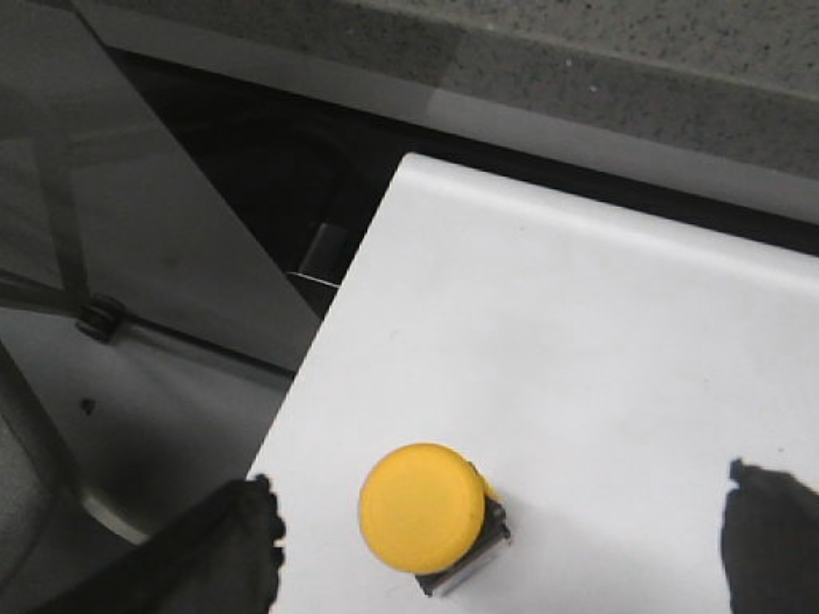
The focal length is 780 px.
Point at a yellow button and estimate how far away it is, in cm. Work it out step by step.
Location: (422, 493)
Edge pixels: (423, 444), (423, 573)
Span in the image = 573 − 444 = 129 px
Physical span ≈ 3.8 cm
Depth = focal length × physical span ÷ span in the image = 780 × 3.8 ÷ 129 = 23.0 cm
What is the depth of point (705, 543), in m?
0.29
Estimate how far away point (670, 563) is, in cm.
28.9
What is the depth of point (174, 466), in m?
1.12
